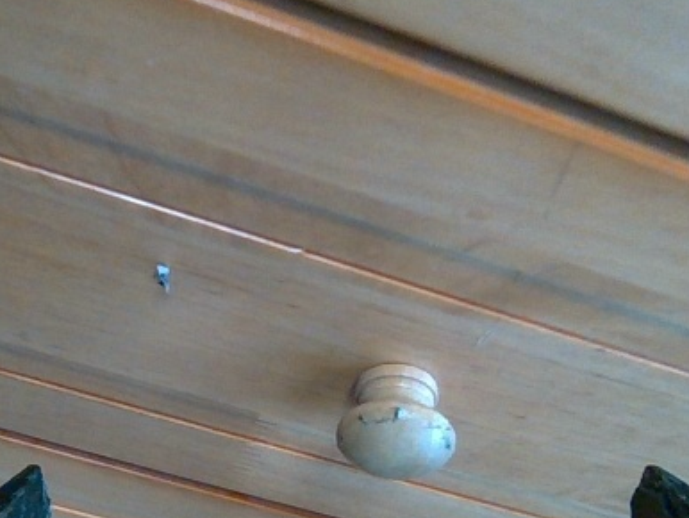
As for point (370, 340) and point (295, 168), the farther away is point (370, 340).
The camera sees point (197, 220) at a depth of 13.1 cm.
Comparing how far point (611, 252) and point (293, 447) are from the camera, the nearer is point (611, 252).
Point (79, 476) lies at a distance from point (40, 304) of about 8.0 cm.
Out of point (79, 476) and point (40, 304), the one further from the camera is point (79, 476).
